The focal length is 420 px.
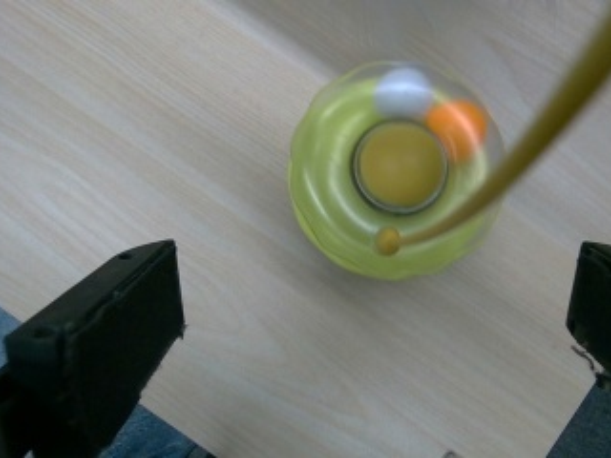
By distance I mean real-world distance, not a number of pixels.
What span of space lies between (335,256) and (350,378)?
8.3 cm

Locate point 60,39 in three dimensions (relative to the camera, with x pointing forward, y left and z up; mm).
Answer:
(225, 127, 99)

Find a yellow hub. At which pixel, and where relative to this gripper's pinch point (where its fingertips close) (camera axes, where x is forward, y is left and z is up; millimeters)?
[401, 165], offset (38, -18, 30)

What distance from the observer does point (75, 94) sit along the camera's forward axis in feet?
0.735

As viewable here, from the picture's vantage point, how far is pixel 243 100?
0.217 m

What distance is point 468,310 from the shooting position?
0.207 meters

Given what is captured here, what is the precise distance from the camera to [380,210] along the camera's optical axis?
0.153m

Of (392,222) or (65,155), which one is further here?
(65,155)

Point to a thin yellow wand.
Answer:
(545, 123)

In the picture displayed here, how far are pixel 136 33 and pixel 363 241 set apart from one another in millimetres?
167

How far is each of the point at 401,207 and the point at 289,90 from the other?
0.329ft

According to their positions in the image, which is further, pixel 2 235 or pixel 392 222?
pixel 2 235

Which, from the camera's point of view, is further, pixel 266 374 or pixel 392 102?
pixel 266 374

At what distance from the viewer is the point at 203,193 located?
0.218 m

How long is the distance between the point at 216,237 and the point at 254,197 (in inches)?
1.12

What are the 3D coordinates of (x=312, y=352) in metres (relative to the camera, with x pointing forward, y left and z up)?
(0.212, -0.004, -0.063)

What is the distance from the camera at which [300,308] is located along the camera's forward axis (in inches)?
8.39

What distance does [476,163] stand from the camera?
0.499 feet

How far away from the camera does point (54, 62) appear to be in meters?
0.225
